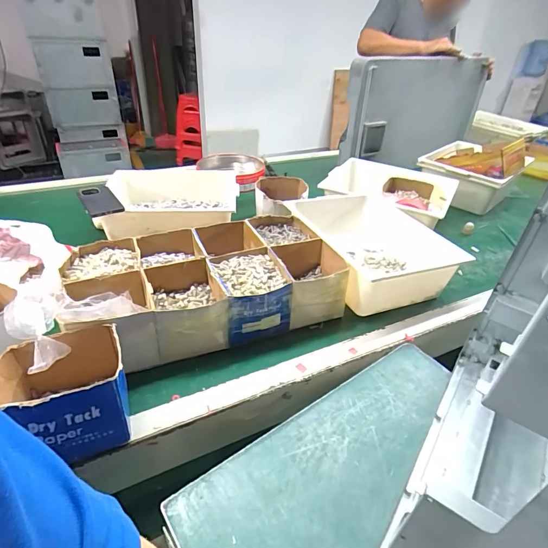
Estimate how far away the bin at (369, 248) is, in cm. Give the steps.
Opposite edges: (286, 202), (474, 260)
True size ≈ 49.4 cm
Size in pixels = √((474 - 286)² + (260 - 202)²) = 197 px
Focal length ≈ 370 px
Depth = focal length × true size / size in pixels = 370 × 49.4 / 197 = 92.8 cm
